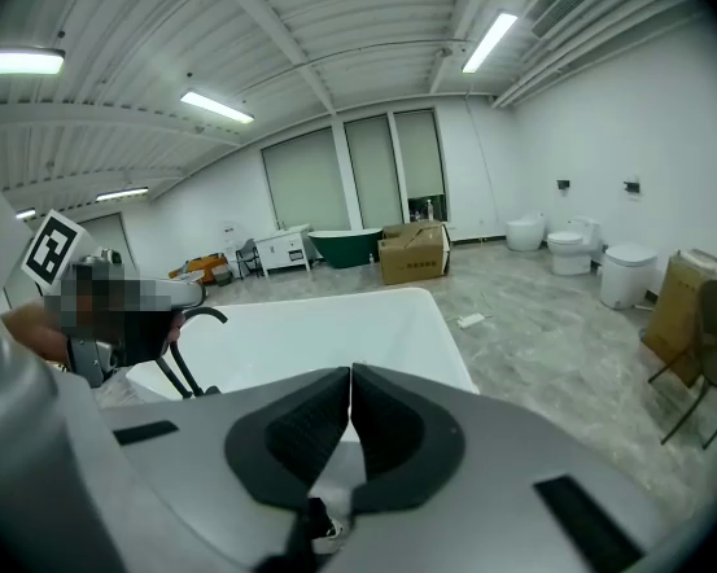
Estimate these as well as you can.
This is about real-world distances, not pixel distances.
Compute the norm of the vector from the point at 266,367 to the point at 409,279. Roughly is fine. Write numbers in words.
One hundred eighty-six centimetres.

Quick one: the point at 432,262 nearer the lens than the point at 431,198? Answer yes or no.
Yes.

How much distance separates the camera from the point at 189,162? Roughly is fine. Write numbers in words.
Three hundred fourteen centimetres.

So how far away from us is the point at 276,294 in this picture? Roughly is fine. Write numbers in words.
Two hundred eighty-seven centimetres.

How far back from the lens is the point at 409,279? Roughly is fine. Write numbers in words.
Two hundred forty-three centimetres.

hey which is further back, the point at 266,367 or the point at 498,167
The point at 498,167.

